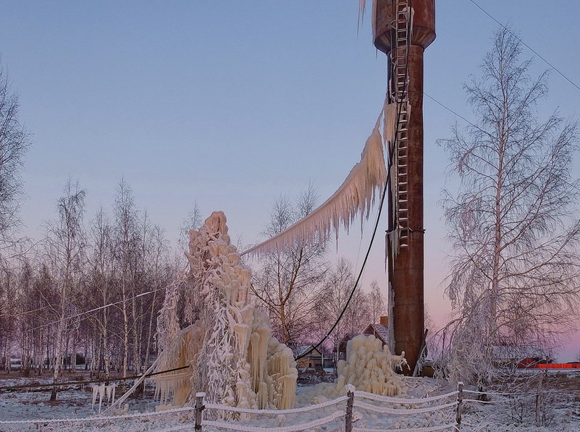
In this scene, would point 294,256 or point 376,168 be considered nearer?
point 376,168

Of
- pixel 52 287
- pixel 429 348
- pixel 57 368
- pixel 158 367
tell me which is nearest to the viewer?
pixel 158 367

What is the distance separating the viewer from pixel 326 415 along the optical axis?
10.8 m

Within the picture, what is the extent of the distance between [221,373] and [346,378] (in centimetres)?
326

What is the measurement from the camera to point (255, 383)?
1173cm

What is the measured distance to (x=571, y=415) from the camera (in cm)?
1564

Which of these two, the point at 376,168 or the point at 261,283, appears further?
the point at 261,283

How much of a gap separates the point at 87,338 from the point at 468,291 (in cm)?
4155

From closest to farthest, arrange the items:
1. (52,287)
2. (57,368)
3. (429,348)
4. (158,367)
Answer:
1. (158,367)
2. (429,348)
3. (57,368)
4. (52,287)

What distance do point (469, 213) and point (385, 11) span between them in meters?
5.86

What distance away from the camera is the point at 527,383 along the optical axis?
14553mm

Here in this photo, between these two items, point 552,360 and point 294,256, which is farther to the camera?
point 294,256

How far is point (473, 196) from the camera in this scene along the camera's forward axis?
15.7m

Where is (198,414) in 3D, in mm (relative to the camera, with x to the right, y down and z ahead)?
(-1213, 2623, 7823)

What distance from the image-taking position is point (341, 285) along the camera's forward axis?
44.9 metres

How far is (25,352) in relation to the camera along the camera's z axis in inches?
1879

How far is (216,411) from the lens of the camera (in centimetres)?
1068

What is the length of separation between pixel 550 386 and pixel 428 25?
14.2 metres

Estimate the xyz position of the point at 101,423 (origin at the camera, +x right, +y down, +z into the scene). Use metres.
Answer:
(-3.74, 4.12, 11.77)

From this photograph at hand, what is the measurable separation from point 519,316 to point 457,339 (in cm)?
196

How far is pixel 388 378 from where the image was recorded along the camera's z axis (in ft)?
41.4

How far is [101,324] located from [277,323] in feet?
31.2

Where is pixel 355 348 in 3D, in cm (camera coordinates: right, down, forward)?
(149, 299, 1325)
